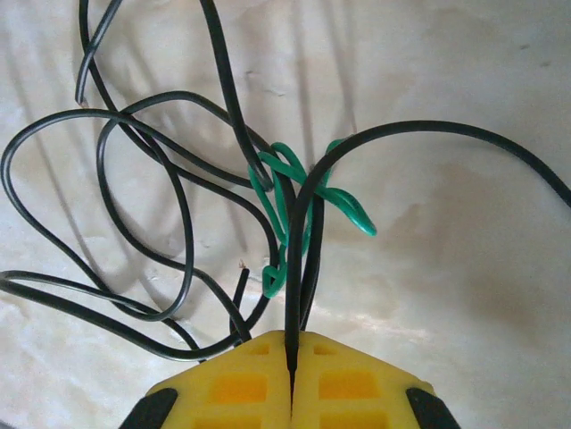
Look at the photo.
Input: Work out how much farther pixel 105,310 lies from the camera than pixel 247,238 does.
Output: 30 mm.
Input: Work out how much farther pixel 89,118 lies from the camera than pixel 327,289 does.
Output: 22 mm.
Input: Work out how much farther pixel 147,65 lies from the camera than pixel 369,96 does.
Output: 24 mm.
Input: Depth reading at pixel 184,186?
Output: 151 mm.
Input: Measure the straight-line distance from pixel 147,65 to pixel 247,238.
Output: 84 mm.
